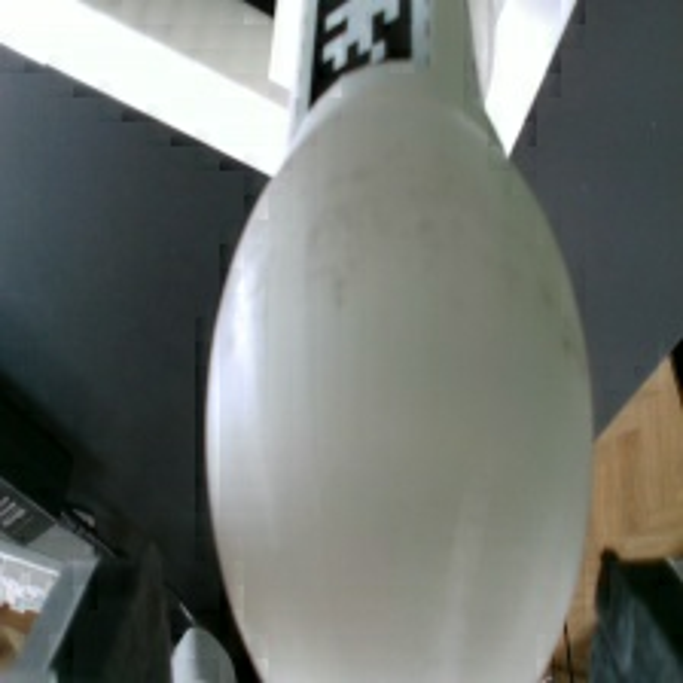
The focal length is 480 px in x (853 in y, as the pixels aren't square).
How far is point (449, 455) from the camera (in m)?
0.053
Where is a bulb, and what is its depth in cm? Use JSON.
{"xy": [400, 410], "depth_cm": 5.3}
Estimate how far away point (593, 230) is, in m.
0.239
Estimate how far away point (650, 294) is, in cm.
25.7
